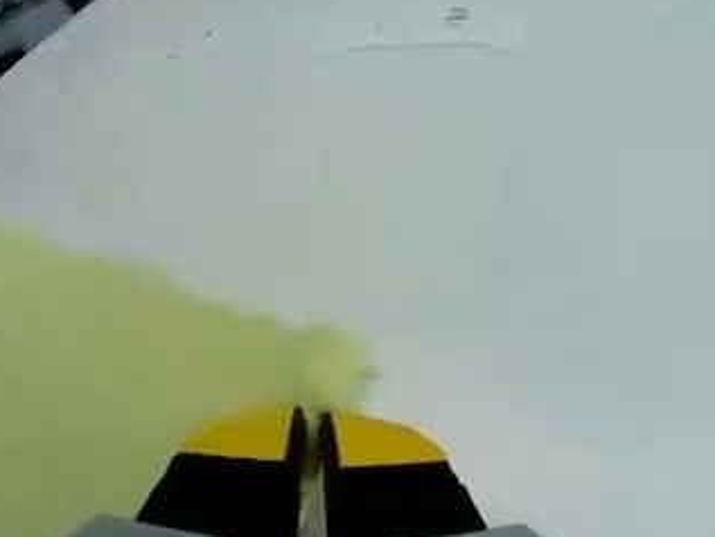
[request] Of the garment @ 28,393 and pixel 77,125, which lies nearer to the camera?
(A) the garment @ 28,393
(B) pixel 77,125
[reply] A
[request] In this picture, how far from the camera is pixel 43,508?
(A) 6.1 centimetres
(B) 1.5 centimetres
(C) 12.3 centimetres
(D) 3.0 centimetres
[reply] C
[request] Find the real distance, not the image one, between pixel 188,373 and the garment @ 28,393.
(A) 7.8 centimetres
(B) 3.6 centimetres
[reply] A
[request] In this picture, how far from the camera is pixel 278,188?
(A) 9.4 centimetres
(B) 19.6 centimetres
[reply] B
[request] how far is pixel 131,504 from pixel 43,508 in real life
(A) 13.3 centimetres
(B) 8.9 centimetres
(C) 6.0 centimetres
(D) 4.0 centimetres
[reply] D
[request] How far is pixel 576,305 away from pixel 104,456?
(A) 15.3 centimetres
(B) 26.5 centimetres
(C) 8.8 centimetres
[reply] A
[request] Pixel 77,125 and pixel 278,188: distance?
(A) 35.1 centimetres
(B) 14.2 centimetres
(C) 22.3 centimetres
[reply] C
